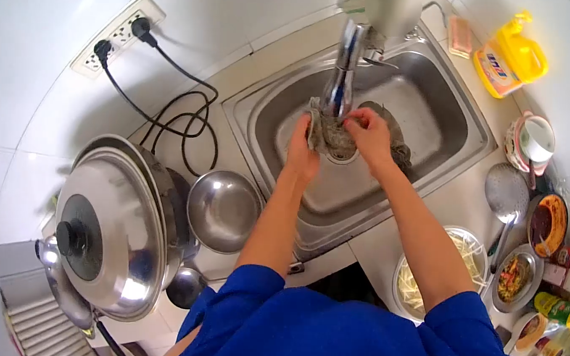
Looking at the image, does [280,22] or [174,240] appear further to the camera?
[280,22]

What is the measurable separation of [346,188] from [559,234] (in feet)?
2.244

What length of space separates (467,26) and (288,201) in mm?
663

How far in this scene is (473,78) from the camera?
1.630 feet

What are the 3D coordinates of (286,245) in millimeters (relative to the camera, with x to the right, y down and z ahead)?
(0, 106, 399)

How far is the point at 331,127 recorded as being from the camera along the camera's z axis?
43.9 cm

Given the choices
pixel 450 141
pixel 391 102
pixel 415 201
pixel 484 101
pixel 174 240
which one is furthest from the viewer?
pixel 391 102

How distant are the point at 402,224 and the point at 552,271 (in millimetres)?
608

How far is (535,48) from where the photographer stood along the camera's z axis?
11.39 inches

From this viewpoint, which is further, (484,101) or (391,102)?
(391,102)

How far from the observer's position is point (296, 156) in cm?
43.4

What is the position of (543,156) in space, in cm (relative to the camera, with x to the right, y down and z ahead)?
(57.5, -4.3, 36.2)

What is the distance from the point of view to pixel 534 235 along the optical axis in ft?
1.457

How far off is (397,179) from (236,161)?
1.225ft

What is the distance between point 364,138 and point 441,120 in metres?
0.393

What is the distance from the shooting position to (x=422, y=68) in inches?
22.31

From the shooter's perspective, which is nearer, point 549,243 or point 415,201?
point 415,201

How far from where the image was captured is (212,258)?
2.188 feet

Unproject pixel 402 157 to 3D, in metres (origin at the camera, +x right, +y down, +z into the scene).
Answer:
(0.332, -0.057, 0.683)

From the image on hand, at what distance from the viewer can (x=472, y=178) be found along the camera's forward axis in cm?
49.9

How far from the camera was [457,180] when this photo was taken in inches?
20.25

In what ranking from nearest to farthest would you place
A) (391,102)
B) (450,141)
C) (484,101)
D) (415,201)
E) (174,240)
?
1. (415,201)
2. (174,240)
3. (484,101)
4. (450,141)
5. (391,102)

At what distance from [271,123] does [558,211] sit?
2.975ft
